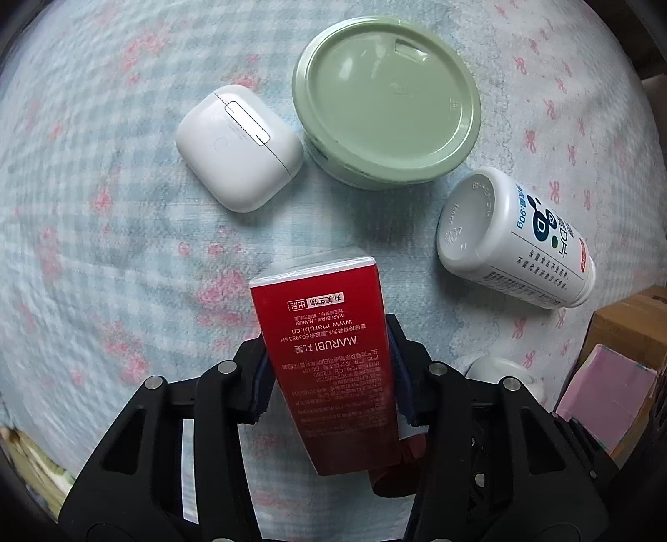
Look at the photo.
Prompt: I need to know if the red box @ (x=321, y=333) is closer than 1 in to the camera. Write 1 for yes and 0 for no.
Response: 0

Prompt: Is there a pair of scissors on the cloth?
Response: No, there isn't

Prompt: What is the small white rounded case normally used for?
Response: Storing and charging wireless earbuds

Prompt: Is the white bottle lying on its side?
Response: Yes, it is

